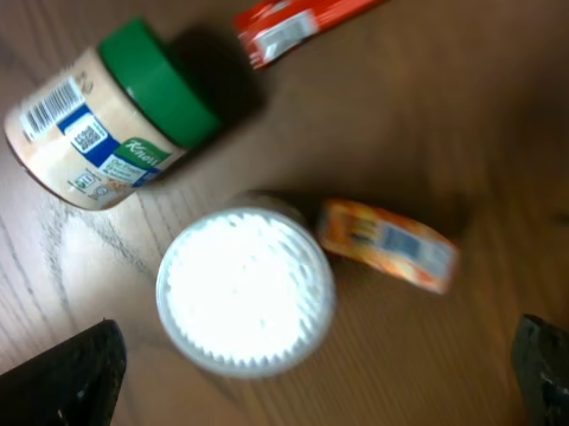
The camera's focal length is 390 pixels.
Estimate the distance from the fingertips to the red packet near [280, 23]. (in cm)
19 centimeters
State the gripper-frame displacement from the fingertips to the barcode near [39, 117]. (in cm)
Left by 12 centimeters, then up by 4 centimeters, then forward by 10 centimeters
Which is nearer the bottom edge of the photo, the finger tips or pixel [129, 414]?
Pixel [129, 414]
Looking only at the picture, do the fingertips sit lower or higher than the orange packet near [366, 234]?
Lower
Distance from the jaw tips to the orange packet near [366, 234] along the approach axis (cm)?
11 centimeters
